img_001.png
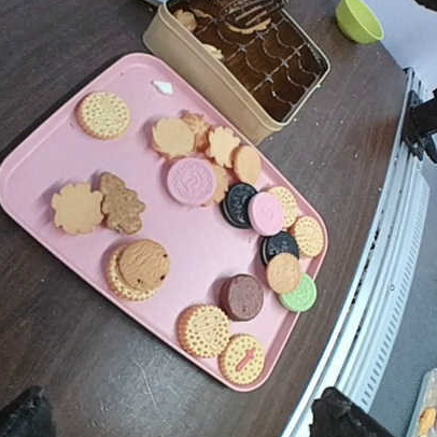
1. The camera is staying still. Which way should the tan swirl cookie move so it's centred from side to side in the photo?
right
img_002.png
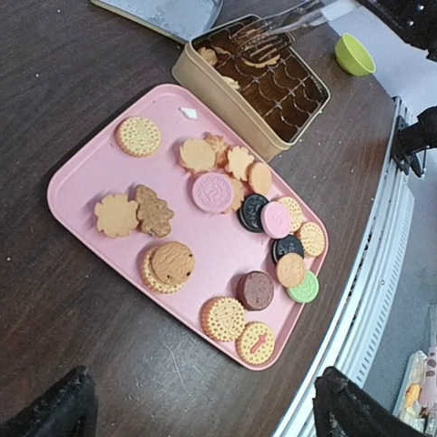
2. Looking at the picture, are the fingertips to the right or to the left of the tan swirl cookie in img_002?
right
